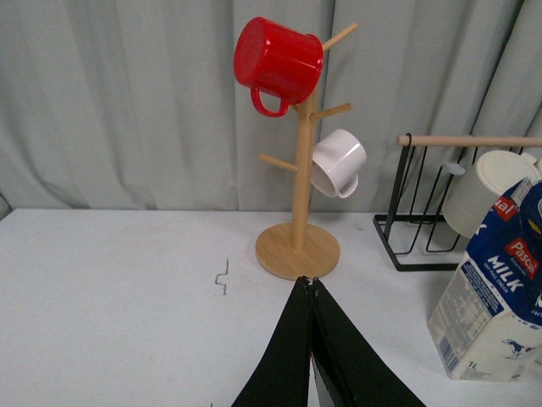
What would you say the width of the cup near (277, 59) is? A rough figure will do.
90 mm
